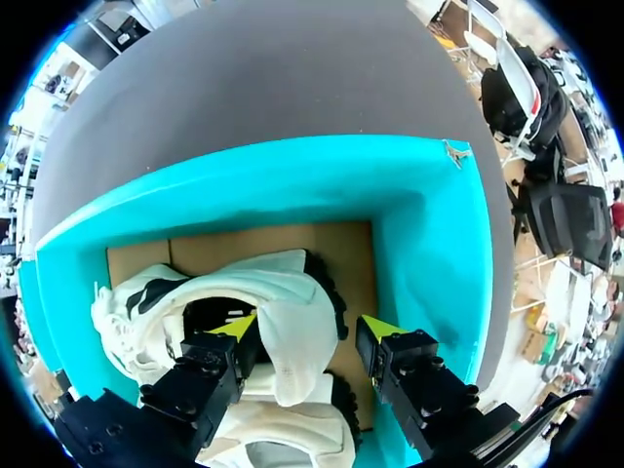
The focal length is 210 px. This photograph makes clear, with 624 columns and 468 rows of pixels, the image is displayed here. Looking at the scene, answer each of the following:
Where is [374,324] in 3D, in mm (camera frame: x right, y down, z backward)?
(33, 44, -96)

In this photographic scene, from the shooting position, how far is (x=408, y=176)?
0.229 ft

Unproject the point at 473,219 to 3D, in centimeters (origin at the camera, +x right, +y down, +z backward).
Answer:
(5.6, -0.7, -5.5)

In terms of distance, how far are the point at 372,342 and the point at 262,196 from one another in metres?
0.083

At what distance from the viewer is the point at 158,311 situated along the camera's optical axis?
94mm

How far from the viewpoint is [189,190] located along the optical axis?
0.062 m

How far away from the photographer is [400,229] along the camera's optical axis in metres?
0.122

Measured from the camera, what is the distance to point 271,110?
19.6 centimetres

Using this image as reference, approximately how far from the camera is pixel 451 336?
0.222ft

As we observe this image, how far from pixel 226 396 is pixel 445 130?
313 millimetres

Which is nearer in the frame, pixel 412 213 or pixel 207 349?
pixel 207 349

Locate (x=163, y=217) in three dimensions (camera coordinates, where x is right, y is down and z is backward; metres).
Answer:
(-0.083, -0.012, -0.094)

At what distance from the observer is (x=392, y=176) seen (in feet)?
0.231

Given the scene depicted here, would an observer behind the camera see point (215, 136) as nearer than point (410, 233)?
No

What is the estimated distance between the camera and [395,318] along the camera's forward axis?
140 mm

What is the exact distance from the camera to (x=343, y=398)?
0.502 feet

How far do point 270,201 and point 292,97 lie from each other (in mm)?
174

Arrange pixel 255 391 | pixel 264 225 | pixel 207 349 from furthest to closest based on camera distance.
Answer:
pixel 264 225
pixel 255 391
pixel 207 349

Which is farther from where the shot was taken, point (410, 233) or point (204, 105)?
point (204, 105)

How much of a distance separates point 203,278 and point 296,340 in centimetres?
6.3

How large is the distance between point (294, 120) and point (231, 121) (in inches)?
2.91

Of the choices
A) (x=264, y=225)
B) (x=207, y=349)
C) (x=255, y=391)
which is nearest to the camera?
(x=207, y=349)

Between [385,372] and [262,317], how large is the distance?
2.28 inches
